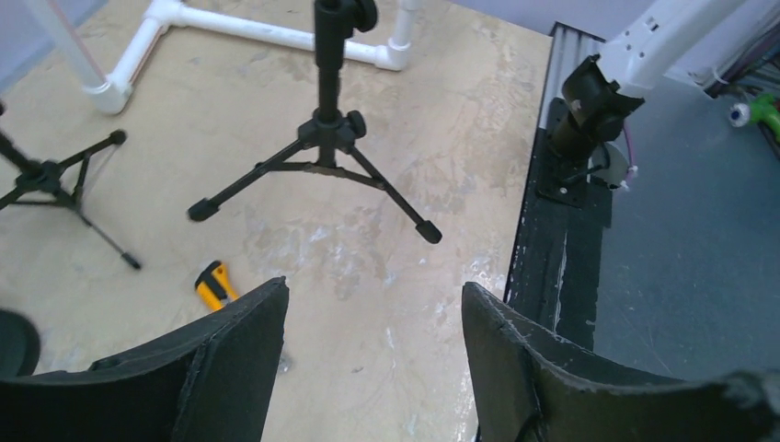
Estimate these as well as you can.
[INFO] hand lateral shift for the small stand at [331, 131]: left: 3.8 cm
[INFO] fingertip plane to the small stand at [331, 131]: 15.8 cm
